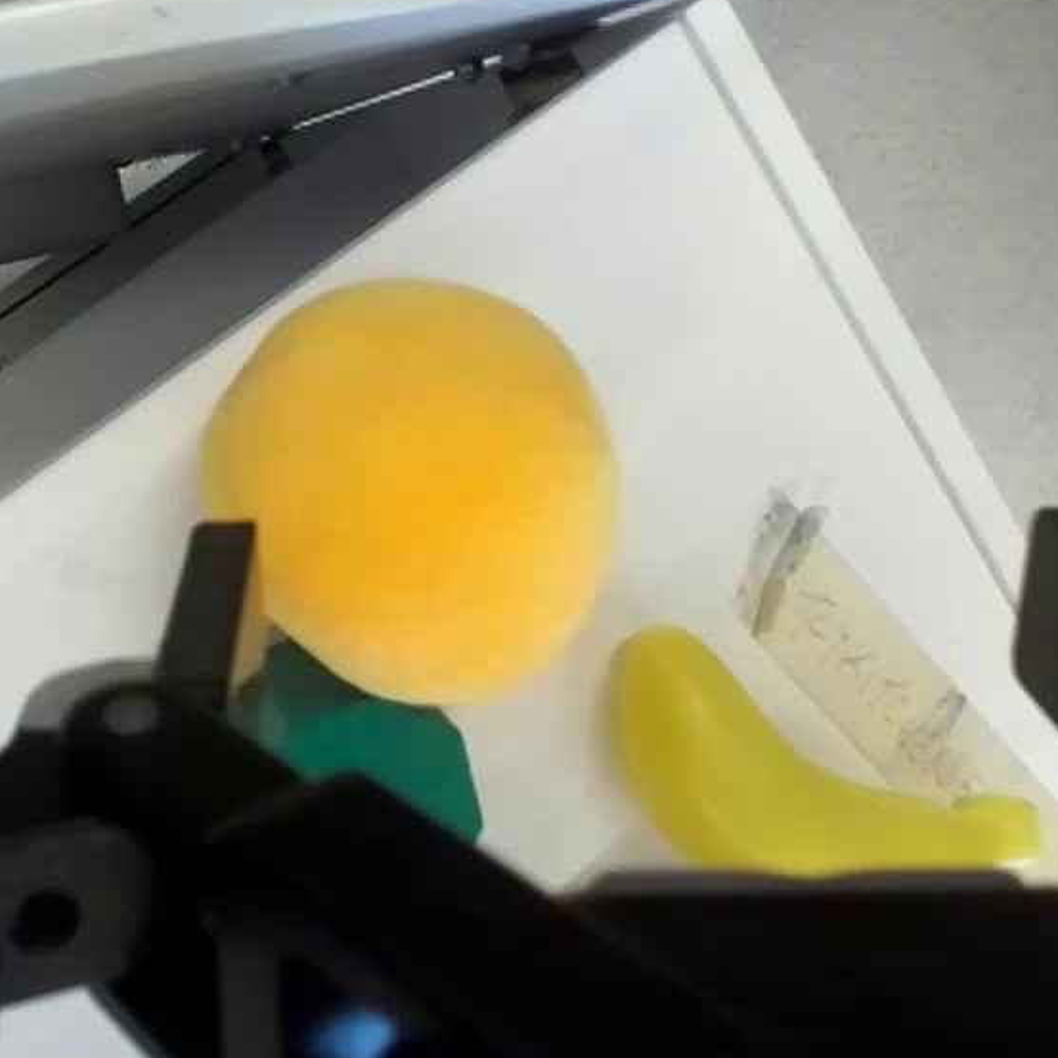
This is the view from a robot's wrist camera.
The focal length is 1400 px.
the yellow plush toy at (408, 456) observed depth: 20.1 centimeters
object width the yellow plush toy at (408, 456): 6.3 centimeters
